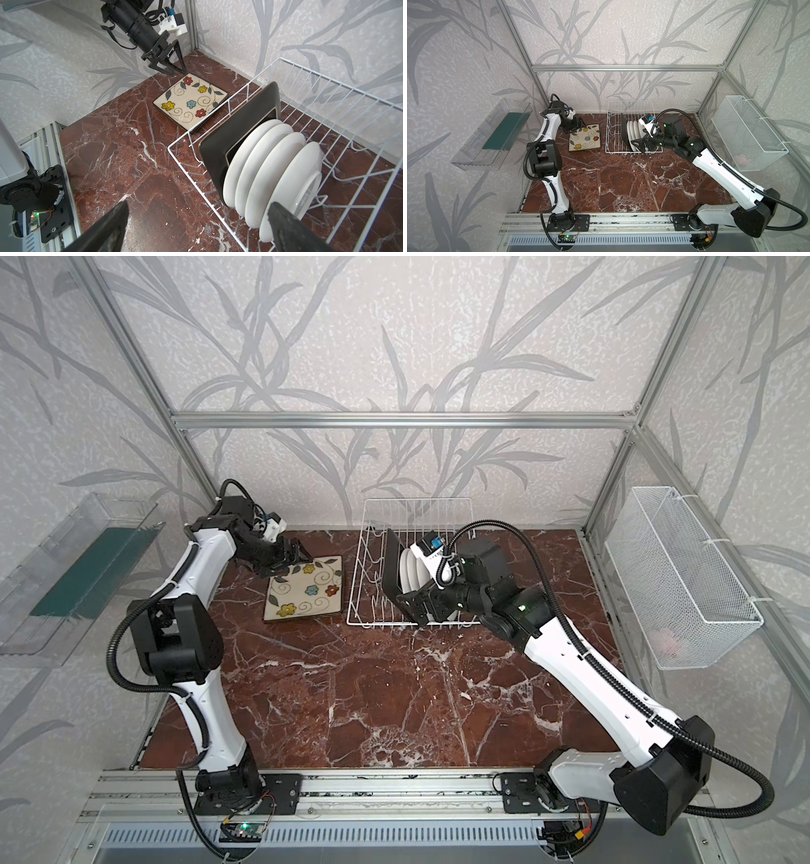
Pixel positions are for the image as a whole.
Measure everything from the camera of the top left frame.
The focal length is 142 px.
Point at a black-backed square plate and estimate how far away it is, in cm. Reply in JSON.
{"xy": [239, 122], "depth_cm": 23.9}
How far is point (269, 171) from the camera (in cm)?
22.0
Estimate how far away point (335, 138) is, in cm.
41.6
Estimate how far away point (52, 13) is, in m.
0.424
